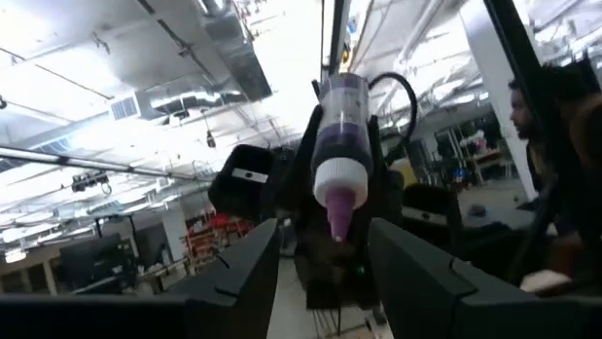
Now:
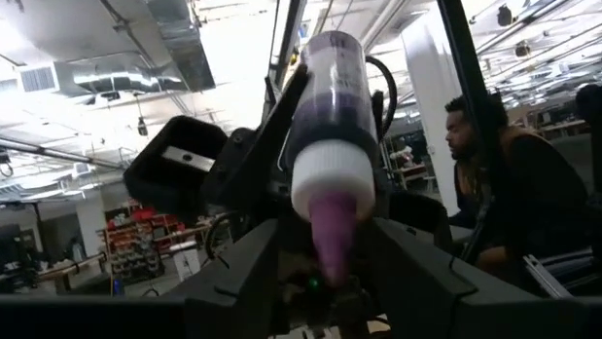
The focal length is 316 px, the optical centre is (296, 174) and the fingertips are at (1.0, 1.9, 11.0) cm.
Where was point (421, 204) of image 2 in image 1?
[432, 193]
